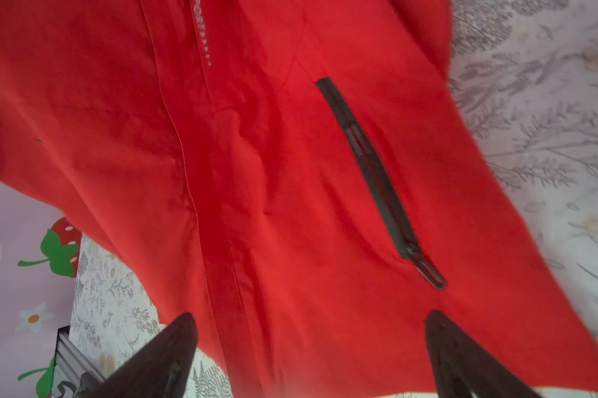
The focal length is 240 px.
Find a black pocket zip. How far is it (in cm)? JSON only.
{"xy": [379, 182], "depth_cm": 18.5}
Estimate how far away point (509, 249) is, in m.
0.160
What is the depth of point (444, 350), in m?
0.084
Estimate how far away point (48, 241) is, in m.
0.635
